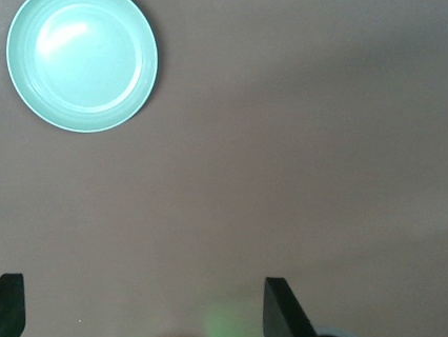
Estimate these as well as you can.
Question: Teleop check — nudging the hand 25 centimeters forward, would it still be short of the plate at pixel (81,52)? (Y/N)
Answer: Y

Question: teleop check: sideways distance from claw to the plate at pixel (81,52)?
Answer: Left 11.1 centimeters

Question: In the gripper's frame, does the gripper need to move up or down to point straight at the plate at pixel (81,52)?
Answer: Up

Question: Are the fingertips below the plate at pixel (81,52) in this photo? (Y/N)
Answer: Y

